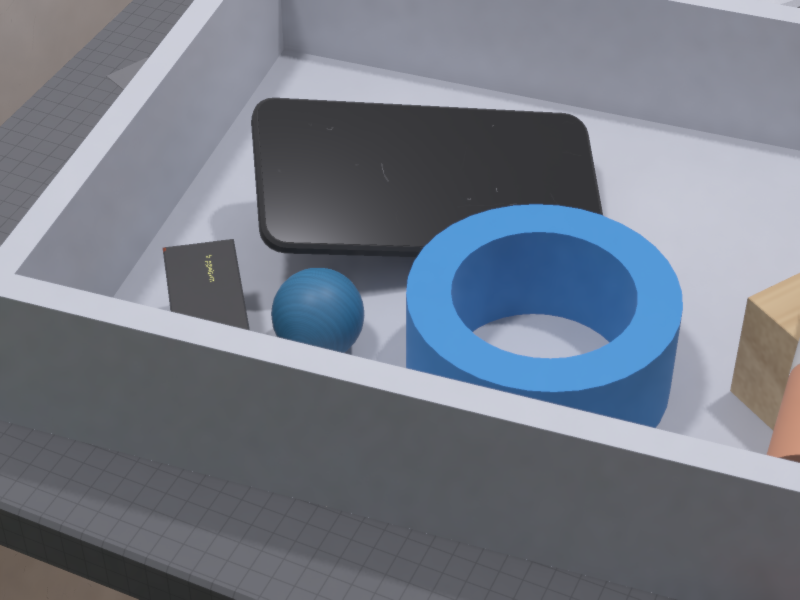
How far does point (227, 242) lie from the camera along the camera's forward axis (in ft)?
2.376

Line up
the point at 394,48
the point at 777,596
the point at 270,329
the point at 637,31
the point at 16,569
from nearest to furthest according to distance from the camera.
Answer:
the point at 777,596
the point at 270,329
the point at 637,31
the point at 394,48
the point at 16,569

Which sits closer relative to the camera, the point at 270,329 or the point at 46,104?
the point at 270,329

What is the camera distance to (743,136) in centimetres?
83.3

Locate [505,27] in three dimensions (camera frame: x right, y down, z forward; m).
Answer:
(0.053, -0.137, 0.837)

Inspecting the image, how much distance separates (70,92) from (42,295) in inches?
9.91

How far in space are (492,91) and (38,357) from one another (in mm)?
307

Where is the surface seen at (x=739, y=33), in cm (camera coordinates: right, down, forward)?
(16.2, -12.7, 79.5)

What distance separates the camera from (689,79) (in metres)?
0.821

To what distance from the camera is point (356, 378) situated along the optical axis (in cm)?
61.2

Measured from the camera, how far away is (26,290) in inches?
25.49

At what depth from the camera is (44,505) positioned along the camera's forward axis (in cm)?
66.6

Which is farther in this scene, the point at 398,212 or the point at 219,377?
the point at 398,212

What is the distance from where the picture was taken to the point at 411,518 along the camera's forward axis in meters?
0.651

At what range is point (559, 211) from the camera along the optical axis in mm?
719

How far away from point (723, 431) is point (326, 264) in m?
0.197

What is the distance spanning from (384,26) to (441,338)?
0.255m
